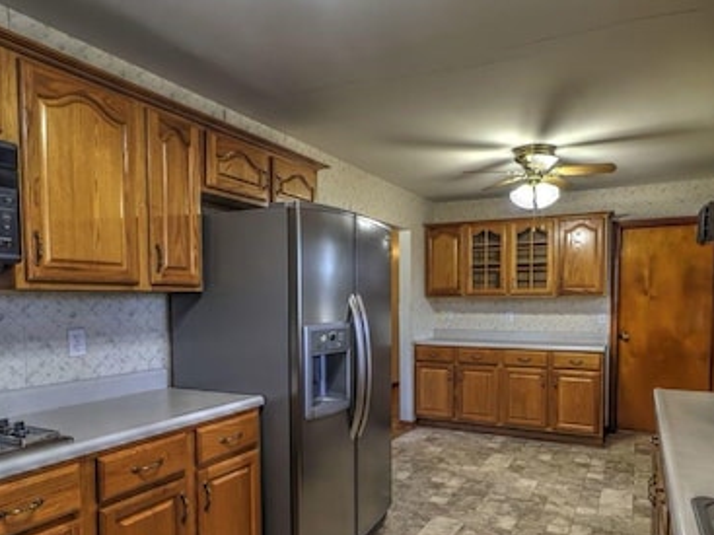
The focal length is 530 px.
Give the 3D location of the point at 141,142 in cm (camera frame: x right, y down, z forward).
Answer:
(-84, -47, 227)

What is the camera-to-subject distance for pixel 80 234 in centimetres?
202

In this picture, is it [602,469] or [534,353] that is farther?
[534,353]

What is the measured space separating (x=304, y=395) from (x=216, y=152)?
3.92 feet

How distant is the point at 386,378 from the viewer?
9.47 feet

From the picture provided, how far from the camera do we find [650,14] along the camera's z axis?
2.05 metres

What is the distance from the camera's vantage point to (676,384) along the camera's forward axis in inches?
182

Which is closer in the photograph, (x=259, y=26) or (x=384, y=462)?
(x=259, y=26)

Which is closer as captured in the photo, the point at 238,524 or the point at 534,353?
the point at 238,524

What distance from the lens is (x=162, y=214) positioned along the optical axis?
7.63 ft

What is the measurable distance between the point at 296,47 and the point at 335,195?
5.84 ft

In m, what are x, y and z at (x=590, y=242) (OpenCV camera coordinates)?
(2.12, -0.21, 4.69)

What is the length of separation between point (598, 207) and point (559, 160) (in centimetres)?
121

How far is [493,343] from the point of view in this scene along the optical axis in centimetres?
491

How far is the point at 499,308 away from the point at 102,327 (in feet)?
13.0

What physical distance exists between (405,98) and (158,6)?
1.26 m

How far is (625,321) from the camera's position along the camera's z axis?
16.0 ft

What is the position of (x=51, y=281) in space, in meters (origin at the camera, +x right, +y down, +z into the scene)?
(-1.03, 0.06, 1.91)

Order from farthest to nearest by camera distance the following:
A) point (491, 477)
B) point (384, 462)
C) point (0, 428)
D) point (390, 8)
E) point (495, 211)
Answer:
point (495, 211) > point (491, 477) > point (384, 462) > point (390, 8) > point (0, 428)

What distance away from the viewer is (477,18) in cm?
213

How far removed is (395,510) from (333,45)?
2569mm

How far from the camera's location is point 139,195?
88.4 inches

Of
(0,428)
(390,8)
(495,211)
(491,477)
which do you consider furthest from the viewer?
(495,211)
